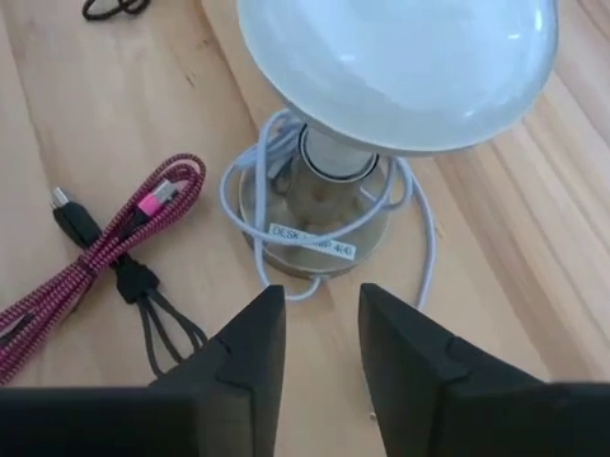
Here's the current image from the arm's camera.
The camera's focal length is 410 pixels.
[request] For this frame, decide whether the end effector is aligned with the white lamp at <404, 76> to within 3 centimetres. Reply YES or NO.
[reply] NO
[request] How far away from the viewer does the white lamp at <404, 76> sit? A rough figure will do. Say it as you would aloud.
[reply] eleven centimetres
